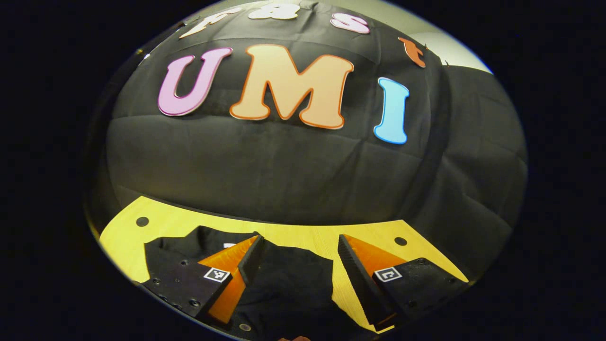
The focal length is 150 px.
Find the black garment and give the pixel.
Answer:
[284, 289]

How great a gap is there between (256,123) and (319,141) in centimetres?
18.5

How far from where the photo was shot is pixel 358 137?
16.87 inches

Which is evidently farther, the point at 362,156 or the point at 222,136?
the point at 362,156

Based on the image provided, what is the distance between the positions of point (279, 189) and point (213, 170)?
21.9 cm

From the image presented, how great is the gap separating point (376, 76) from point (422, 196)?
0.652m

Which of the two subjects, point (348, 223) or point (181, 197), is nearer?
point (181, 197)

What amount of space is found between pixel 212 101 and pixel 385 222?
2.610 feet

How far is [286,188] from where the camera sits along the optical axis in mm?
457

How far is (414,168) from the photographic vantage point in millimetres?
511

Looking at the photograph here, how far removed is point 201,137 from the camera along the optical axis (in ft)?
1.184

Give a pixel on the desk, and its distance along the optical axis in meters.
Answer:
(303, 234), 0.423 meters

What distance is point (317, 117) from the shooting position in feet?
1.287

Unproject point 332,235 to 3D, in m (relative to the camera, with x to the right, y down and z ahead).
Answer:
(0.093, 0.228, 0.434)

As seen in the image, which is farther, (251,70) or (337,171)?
(337,171)

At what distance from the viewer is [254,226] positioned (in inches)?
16.26

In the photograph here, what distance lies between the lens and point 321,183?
0.470 meters

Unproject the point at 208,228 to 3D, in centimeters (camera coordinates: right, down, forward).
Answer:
(-26.6, 17.8, 33.3)

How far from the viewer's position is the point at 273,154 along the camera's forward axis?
41.3 cm
